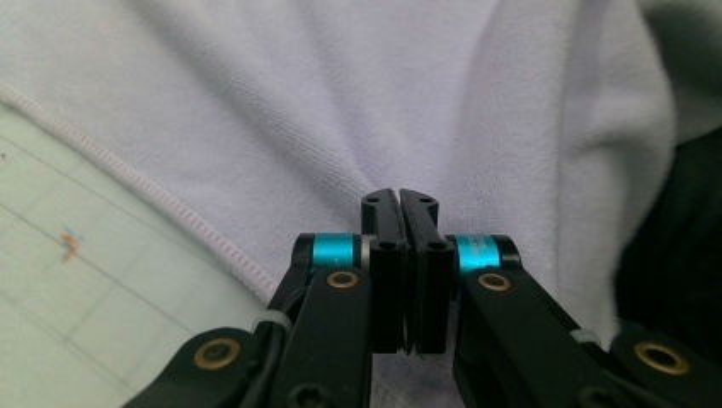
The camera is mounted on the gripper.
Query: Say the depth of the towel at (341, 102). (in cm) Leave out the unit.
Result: 14.1
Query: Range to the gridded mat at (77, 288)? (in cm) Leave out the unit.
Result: 11.7
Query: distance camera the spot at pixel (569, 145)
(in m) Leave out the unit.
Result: 0.126
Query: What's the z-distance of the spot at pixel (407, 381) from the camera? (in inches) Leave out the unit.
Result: 3.3
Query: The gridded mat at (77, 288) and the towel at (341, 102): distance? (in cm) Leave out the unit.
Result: 10.9
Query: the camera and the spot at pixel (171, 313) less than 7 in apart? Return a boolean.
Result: true
